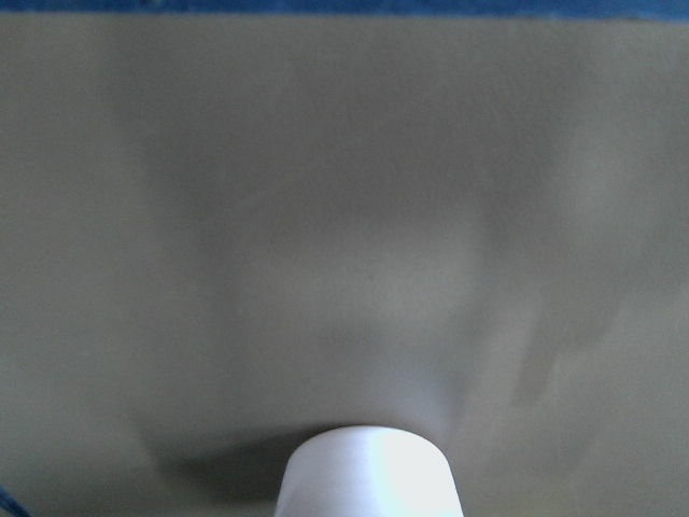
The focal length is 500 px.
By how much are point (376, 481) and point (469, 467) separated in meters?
0.06

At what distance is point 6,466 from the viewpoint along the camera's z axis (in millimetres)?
192

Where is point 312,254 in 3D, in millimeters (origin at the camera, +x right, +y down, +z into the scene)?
(-8, 0, 116)

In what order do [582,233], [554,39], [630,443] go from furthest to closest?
[630,443], [582,233], [554,39]

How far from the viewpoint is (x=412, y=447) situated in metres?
0.16

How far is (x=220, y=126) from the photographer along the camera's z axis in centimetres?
9.5

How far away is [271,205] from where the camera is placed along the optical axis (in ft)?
0.35

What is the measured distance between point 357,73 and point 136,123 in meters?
0.04

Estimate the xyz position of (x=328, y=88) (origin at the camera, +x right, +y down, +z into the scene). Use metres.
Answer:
(-0.003, -0.030, 0.089)

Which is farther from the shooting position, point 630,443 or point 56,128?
point 630,443

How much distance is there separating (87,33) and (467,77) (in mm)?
65

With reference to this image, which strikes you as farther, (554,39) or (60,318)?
(60,318)

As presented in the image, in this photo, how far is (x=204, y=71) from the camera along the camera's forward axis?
0.09m

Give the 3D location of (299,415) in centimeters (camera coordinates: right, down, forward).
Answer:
(-1.5, 5.2, 16.3)

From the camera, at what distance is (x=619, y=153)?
0.10 meters

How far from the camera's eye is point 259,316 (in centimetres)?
13.1

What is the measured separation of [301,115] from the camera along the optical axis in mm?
93

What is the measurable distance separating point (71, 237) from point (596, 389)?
15.1 centimetres

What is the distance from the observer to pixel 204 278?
12.2 cm

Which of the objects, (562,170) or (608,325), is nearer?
(562,170)

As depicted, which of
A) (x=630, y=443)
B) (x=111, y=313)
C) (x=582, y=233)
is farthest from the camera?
(x=630, y=443)

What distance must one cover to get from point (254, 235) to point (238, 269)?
12 millimetres

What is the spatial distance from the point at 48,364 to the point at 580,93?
0.15 meters
